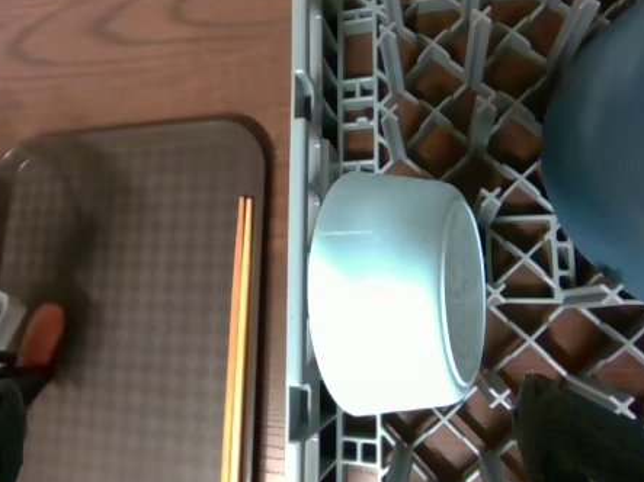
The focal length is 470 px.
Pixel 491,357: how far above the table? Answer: 0.0 centimeters
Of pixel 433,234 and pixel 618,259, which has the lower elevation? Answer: pixel 618,259
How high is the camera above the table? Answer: 35.9 centimeters
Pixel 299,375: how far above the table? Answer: 9.5 centimeters
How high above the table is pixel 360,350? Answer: 16.9 centimeters
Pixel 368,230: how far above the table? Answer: 17.2 centimeters
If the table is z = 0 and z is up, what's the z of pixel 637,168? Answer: 10.3 centimeters
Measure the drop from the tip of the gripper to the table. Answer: 26.5 centimeters
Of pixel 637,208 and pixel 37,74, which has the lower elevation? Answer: pixel 37,74
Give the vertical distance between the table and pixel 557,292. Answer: 1.7 centimeters
